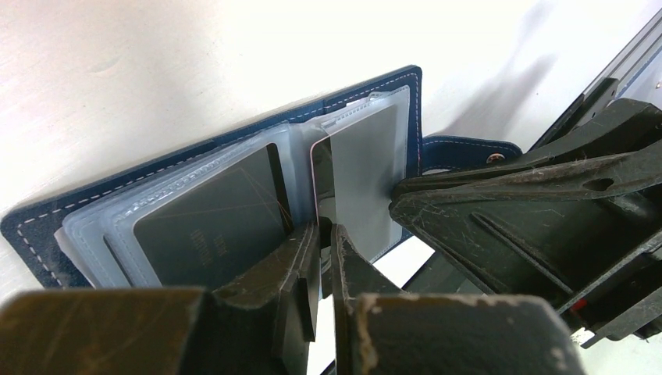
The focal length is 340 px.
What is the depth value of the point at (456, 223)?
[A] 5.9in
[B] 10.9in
[A] 5.9in
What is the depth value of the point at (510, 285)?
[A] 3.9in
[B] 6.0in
[B] 6.0in
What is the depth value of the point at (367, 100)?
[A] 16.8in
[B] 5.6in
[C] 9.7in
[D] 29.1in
[B] 5.6in
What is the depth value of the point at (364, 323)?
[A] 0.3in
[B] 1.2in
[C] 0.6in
[B] 1.2in
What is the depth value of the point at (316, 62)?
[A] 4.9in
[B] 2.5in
[A] 4.9in
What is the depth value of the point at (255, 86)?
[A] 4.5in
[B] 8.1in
[A] 4.5in
